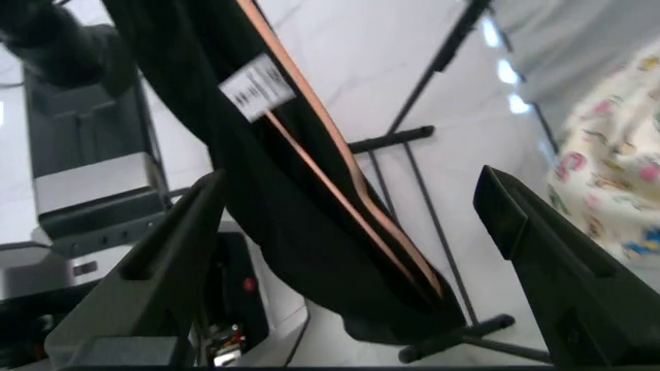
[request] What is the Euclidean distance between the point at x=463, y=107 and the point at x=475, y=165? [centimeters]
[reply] 25.8
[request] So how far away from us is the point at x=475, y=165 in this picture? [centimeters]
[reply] 131.4
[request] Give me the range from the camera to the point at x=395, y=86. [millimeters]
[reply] 1389
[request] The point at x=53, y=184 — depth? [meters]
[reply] 0.426
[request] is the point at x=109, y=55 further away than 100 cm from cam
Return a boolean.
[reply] False
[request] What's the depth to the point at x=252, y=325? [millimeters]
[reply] 825
